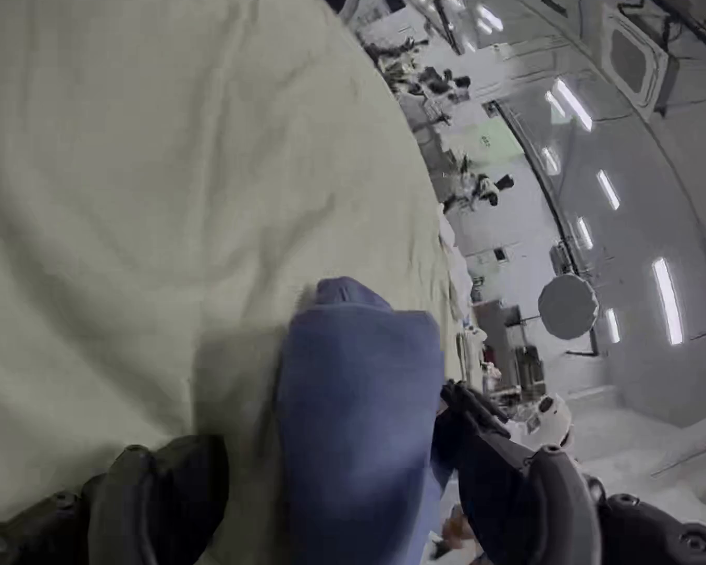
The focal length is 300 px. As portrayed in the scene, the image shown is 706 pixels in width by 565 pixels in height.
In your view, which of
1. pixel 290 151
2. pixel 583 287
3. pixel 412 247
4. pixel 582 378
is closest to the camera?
pixel 290 151

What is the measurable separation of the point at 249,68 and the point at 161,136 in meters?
0.103

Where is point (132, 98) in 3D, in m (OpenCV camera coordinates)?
(-0.085, -0.075, 0.081)

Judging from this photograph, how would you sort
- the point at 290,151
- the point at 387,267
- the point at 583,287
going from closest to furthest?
the point at 290,151 < the point at 387,267 < the point at 583,287

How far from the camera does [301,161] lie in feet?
0.625

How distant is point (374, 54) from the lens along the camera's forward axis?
5.271 meters

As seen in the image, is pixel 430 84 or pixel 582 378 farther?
pixel 582 378

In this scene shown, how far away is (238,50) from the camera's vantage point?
0.484 feet

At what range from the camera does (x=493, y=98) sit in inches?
222.43

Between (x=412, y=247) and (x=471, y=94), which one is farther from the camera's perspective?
(x=471, y=94)

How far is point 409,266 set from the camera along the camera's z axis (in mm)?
394

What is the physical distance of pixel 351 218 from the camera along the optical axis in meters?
0.247

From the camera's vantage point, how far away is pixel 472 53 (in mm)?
5037

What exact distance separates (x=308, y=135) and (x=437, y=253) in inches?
18.51

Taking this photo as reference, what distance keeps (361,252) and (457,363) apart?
40.8cm

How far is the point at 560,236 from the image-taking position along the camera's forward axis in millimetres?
6631

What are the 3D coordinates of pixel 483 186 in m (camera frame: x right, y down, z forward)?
(1.836, -1.366, 3.808)

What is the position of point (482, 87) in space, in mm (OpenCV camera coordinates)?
(2943, -4453, 5441)

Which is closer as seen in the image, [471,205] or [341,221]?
[341,221]

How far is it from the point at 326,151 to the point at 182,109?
0.473 ft

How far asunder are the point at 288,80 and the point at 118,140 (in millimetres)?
172

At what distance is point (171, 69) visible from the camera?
0.097m

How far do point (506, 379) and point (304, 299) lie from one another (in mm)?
3853
